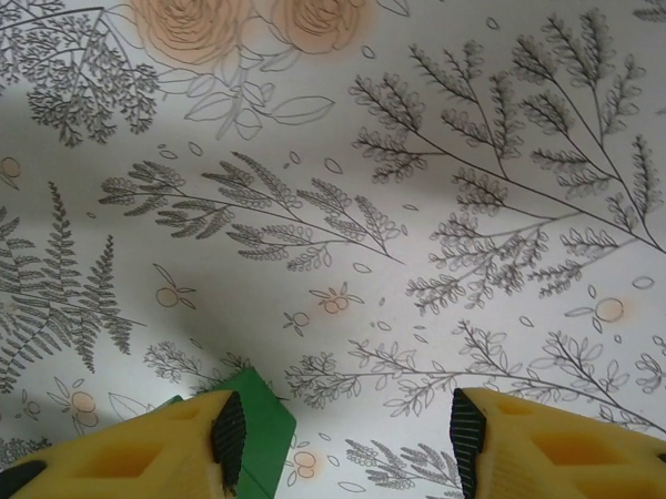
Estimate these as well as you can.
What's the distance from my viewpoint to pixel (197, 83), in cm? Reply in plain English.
Seen from the camera, pixel (197, 83) lies at a depth of 14 cm.

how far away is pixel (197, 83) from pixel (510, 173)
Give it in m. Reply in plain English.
Taking depth into account, pixel (510, 173) and pixel (197, 83) are 0.11 m apart.

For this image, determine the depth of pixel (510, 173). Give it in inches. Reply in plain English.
From where the picture was taken, pixel (510, 173) is about 5 in away.

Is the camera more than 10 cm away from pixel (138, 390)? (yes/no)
Yes

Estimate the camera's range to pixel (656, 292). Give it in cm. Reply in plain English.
From where the picture was taken, pixel (656, 292) is about 14 cm away.

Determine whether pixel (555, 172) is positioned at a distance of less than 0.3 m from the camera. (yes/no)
Yes

